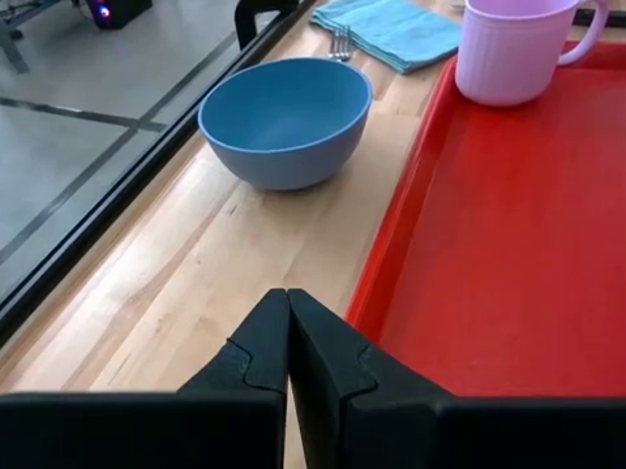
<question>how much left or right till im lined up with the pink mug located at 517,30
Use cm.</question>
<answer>right by 21.6 cm</answer>
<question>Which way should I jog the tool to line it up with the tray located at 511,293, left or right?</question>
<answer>right</answer>
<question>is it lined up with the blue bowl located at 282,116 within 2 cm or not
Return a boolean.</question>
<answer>false</answer>
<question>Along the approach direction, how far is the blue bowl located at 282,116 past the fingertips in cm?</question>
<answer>35.8 cm</answer>
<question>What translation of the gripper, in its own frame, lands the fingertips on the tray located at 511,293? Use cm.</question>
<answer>right by 16.5 cm, down by 7.7 cm, forward by 15.9 cm</answer>
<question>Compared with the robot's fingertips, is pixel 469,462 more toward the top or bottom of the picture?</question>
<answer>bottom</answer>
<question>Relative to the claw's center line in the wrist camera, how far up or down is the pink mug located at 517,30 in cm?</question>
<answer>up by 10.1 cm</answer>
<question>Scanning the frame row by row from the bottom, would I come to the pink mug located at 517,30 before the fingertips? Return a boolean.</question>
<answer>false</answer>
